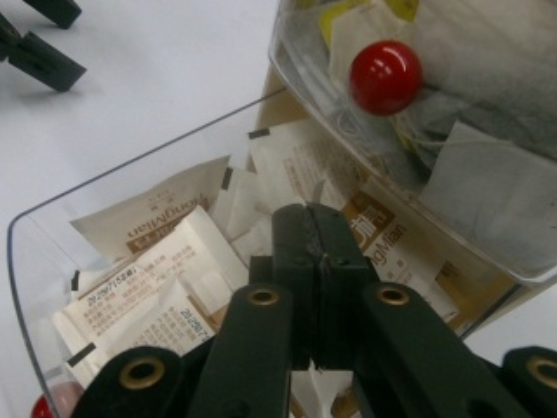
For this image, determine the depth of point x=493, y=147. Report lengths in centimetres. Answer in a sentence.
The depth of point x=493, y=147 is 8.8 cm.
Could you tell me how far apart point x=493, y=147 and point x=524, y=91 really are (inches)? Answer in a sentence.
Between point x=493, y=147 and point x=524, y=91, the distance is 0.5 in.
